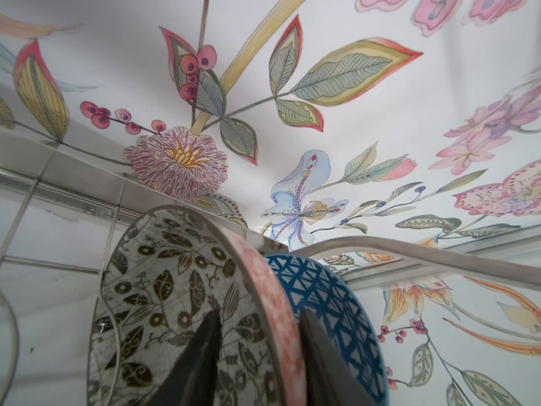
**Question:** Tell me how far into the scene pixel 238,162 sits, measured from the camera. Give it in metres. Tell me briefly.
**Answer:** Approximately 0.217 metres.

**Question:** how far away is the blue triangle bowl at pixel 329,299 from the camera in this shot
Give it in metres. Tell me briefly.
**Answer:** Roughly 0.138 metres.

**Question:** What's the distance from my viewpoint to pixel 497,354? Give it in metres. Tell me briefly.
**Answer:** It's about 0.391 metres away.

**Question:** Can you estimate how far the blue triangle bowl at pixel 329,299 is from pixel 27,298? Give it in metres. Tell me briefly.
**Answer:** Just about 0.167 metres.

